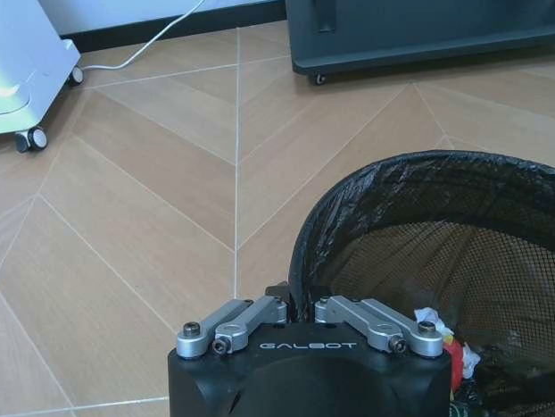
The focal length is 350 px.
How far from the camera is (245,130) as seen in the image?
75.1cm

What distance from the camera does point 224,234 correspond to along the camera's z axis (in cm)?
57.5

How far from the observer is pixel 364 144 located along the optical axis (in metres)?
0.68

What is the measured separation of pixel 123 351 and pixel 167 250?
162mm

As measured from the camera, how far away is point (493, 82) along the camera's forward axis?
0.75m

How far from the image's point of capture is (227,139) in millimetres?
738

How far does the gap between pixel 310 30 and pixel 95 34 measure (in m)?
0.70

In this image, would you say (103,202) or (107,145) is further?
(107,145)

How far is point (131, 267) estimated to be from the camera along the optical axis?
1.822 ft

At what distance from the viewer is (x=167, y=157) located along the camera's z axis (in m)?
0.73

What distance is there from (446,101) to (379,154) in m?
0.22

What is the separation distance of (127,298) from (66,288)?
4.28 inches

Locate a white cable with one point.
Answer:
(155, 37)

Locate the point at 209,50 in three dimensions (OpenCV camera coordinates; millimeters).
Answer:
(-197, -457, 1021)

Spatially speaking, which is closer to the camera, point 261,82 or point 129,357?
point 129,357

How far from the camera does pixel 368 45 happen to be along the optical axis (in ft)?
2.44

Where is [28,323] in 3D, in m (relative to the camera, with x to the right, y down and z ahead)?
(-0.366, 0.169, 0.513)

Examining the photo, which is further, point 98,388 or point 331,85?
point 331,85
